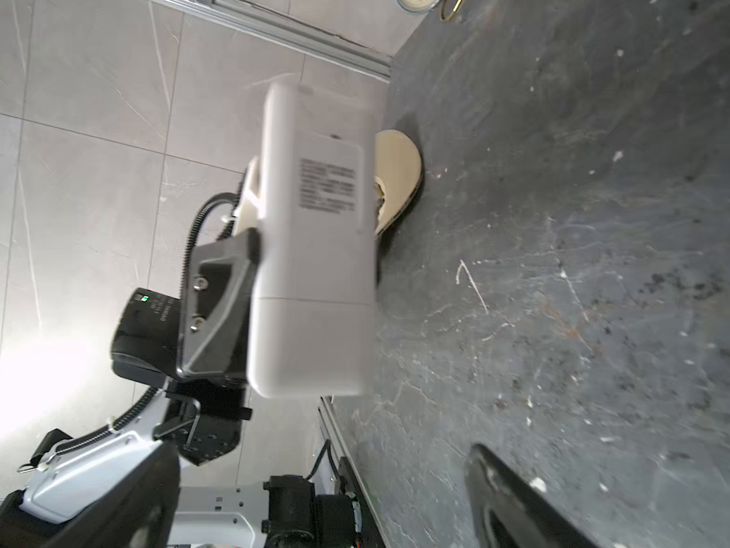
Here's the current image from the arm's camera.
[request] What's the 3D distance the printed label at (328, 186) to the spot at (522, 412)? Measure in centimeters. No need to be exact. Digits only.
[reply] 23
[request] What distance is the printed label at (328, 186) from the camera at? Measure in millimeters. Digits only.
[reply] 137
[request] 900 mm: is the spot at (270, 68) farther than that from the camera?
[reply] No
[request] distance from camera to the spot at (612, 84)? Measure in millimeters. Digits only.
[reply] 243
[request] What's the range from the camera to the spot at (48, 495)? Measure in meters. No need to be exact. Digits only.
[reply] 0.26
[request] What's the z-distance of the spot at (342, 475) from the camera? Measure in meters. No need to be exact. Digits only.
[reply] 0.54
